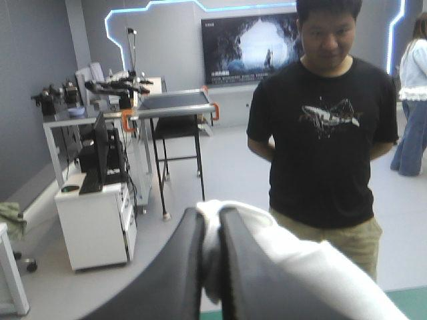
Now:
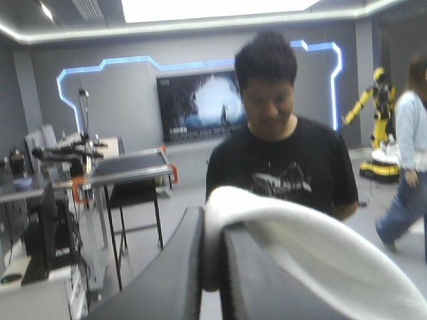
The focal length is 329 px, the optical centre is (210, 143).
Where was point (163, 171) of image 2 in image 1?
[206, 108]
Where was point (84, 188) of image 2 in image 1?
[132, 119]
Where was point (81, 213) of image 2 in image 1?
[128, 141]
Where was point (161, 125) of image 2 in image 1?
[204, 67]
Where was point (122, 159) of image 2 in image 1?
[166, 96]
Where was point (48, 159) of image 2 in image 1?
[99, 91]
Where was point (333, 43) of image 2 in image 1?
out of view
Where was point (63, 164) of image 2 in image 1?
[111, 98]
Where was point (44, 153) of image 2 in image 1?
[95, 85]
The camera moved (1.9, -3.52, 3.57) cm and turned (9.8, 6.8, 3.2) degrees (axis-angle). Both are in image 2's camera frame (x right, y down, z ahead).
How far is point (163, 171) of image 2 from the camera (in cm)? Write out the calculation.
Same point in image 1: (206, 108)
Lens distortion: small
Corrected for the turn = (206, 108) rotated by (-9.8, -6.8, -3.2) degrees = (166, 166)
Shift in y = 166 - 171 = -5 px, too small to triangulate
Depth by eye: about 267.9 cm
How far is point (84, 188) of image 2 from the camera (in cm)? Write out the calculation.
Same point in image 1: (132, 119)
Lens distortion: small
Corrected for the turn = (132, 119) rotated by (-9.8, -6.8, -3.2) degrees = (89, 181)
Shift in y = 181 - 188 = -7 px, too small to triangulate
Depth by eye: about 248.1 cm
